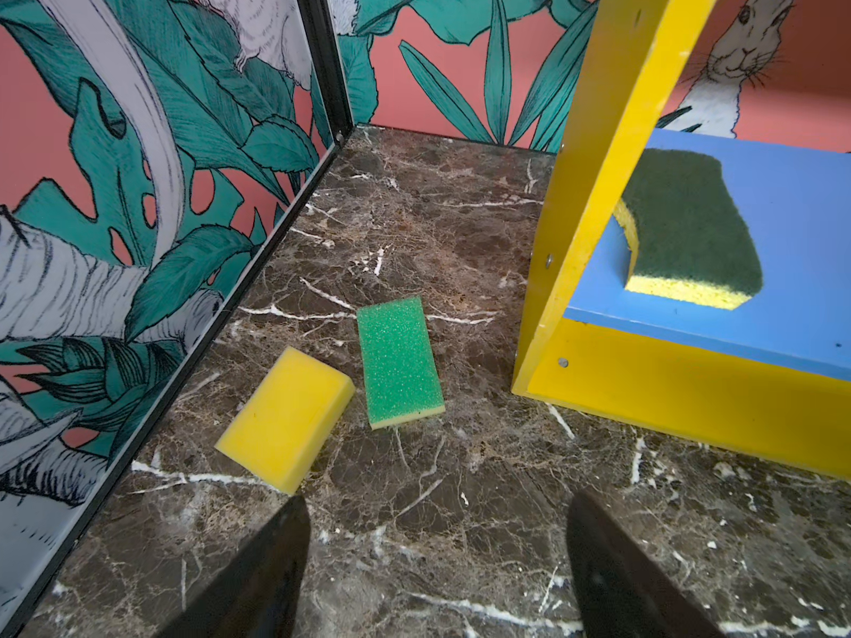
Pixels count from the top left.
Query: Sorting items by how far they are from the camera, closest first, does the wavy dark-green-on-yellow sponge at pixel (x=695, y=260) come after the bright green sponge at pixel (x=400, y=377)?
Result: no
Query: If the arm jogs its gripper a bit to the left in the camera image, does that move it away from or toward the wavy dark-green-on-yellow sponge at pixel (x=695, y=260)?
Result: away from
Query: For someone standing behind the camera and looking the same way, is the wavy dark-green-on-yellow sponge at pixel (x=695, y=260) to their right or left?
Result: right
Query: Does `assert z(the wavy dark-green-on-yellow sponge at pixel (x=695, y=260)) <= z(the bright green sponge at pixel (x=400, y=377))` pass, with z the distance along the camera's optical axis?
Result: yes
